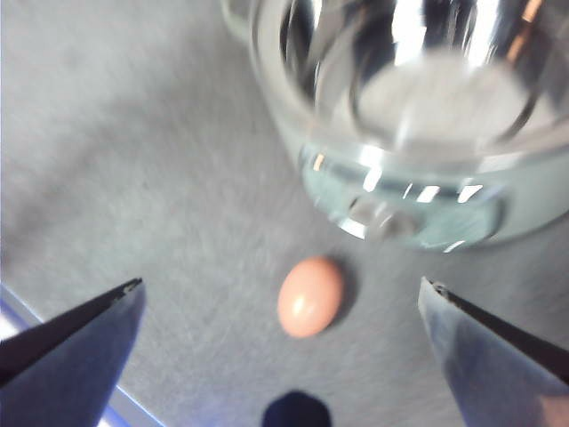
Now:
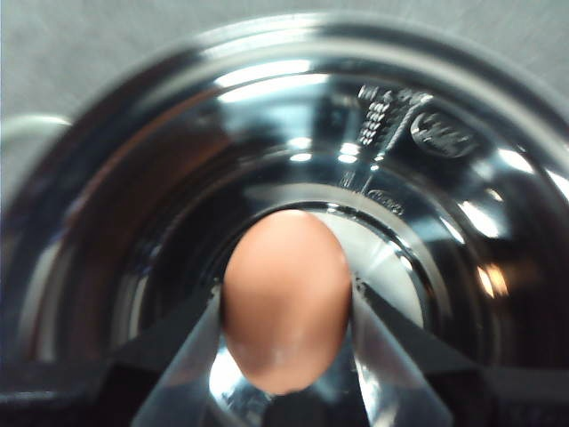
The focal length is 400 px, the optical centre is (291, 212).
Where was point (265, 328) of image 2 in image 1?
out of view
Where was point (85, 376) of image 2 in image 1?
on the gripper
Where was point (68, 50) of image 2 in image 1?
out of view
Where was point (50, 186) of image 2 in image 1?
out of view
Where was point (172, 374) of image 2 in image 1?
on the gripper
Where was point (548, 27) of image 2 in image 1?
out of view
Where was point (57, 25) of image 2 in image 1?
out of view
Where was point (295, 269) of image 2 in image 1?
out of view
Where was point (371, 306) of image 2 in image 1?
on the gripper
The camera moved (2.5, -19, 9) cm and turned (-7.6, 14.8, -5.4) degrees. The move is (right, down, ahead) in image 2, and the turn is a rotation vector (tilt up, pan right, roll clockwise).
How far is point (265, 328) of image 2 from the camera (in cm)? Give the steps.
Match in image 1: out of view, so can't triangulate
Depth by eye ≈ 11.0 cm
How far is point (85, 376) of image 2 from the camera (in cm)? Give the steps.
Match in image 1: it moves with the camera, so can't triangulate
Depth by eye ≈ 5.6 cm
